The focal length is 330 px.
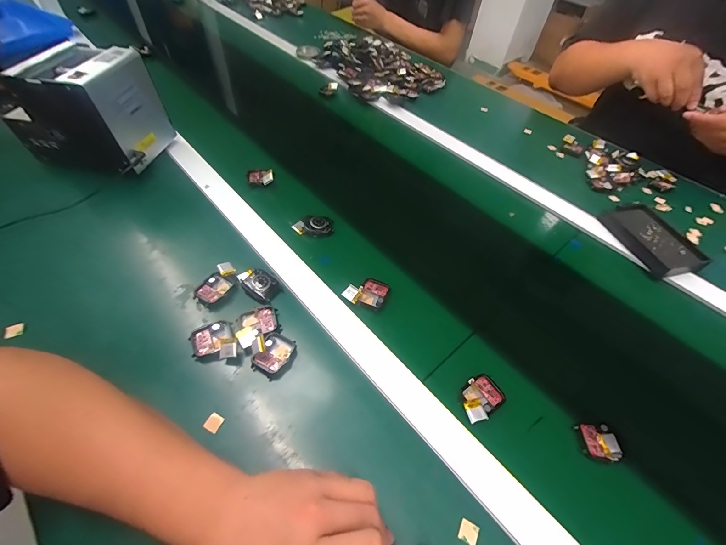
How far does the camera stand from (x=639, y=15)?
0.706m

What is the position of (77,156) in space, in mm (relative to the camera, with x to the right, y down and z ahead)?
(-501, -202, 577)

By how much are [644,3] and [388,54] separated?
55.3 cm

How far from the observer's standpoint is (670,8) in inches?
26.47

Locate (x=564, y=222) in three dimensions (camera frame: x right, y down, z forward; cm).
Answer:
(33.9, -8.3, 55.4)

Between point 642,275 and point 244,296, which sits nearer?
point 244,296

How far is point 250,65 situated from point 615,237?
1.384m

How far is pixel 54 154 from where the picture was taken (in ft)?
1.827

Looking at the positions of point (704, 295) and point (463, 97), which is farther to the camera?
point (463, 97)

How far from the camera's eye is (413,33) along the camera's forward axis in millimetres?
1080

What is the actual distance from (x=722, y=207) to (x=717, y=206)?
0.043 feet

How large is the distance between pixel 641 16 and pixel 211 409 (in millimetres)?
1081

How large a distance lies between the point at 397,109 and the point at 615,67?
44.8 centimetres

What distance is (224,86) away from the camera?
134.0 cm

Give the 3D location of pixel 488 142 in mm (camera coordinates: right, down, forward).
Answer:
(281, -290, 737)

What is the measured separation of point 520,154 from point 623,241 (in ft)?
0.941

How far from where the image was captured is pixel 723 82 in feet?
2.078

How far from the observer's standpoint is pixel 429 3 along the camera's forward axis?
105.4cm

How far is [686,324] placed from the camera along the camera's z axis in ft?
1.630

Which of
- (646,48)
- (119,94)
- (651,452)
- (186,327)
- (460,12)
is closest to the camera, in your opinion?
(186,327)

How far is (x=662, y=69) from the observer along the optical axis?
1.981 feet

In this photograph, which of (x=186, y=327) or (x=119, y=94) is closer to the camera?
(x=186, y=327)

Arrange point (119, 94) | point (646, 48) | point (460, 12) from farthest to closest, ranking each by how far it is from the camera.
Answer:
point (460, 12) → point (646, 48) → point (119, 94)
